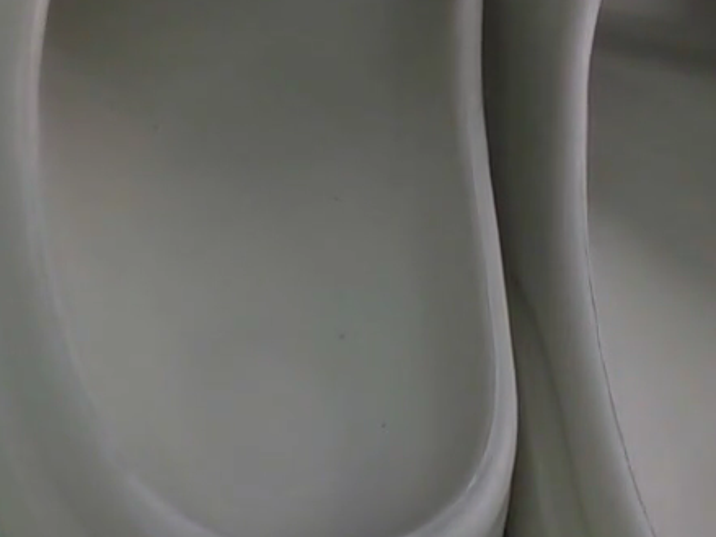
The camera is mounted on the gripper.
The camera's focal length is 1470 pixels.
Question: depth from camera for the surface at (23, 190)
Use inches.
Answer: approximately 9.3 inches

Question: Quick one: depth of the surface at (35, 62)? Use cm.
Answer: approximately 24.9 centimeters

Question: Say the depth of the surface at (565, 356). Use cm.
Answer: approximately 24.7 centimeters

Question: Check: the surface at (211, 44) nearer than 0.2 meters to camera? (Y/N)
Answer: N

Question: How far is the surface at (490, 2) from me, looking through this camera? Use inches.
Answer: approximately 12.1 inches

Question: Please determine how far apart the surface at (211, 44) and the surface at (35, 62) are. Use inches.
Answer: approximately 2.8 inches

